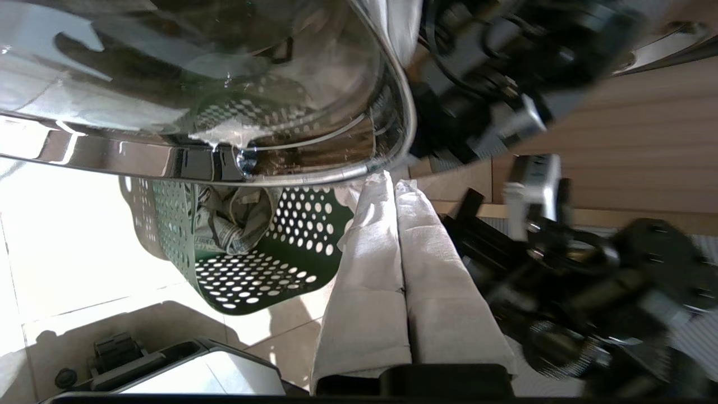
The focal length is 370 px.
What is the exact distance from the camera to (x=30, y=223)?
0.63 meters

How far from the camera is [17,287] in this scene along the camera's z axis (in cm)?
62.3

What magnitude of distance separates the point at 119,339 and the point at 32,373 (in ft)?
0.52

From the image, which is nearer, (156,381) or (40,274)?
(156,381)

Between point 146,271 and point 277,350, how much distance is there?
1.290ft

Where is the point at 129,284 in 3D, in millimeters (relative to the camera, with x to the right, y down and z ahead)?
(-466, 156, 737)

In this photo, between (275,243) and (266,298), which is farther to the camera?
(275,243)

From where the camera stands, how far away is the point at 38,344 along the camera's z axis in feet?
2.11

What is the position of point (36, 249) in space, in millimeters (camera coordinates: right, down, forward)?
(-569, 73, 637)

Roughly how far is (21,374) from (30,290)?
0.474 feet

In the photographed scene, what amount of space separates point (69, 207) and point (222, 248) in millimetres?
281

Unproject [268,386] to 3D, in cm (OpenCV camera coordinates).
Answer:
(-16.6, 33.3, 67.5)

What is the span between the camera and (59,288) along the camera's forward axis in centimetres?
66.0

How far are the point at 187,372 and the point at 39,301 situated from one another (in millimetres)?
320

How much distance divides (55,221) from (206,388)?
1.344 ft

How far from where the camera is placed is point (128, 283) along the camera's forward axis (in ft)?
2.41

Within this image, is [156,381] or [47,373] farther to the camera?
[47,373]

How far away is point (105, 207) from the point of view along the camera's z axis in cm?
70.4

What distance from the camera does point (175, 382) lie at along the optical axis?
0.56m

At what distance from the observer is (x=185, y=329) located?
0.81 metres

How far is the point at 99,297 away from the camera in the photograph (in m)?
0.70
